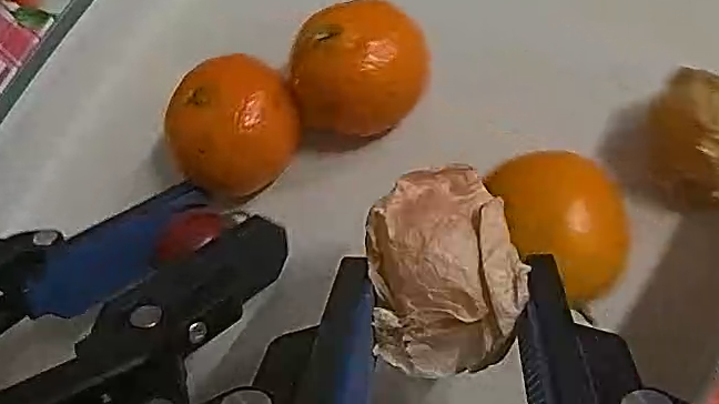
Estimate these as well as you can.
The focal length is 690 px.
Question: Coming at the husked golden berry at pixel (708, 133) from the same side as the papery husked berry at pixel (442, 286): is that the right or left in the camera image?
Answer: Left.

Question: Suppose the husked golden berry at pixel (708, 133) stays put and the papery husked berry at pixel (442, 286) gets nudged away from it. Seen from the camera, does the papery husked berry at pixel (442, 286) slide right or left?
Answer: Left.

